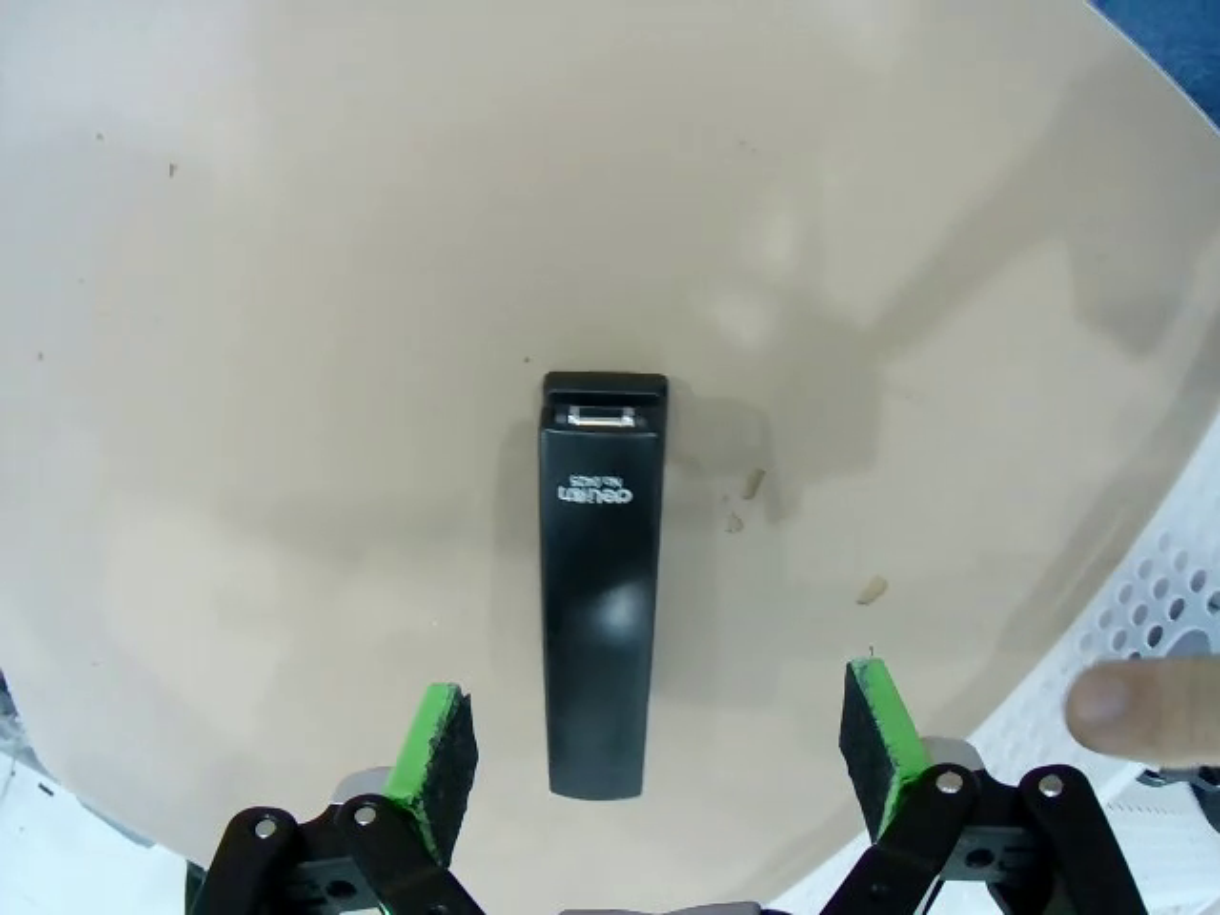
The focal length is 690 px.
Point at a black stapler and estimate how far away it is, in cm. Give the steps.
Position in the image: (605, 591)
Edge pixels: (542, 583), (656, 588)
Size in pixels = √((656 - 542)² + (588 - 583)²) = 114 px
Physical size ≈ 2.8 cm
Distance = focal length · physical size / size in pixels = 690 · 2.8 / 114 = 16.9 cm
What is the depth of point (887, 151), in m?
0.147
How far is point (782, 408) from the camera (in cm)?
18.4
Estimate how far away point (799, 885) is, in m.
0.317
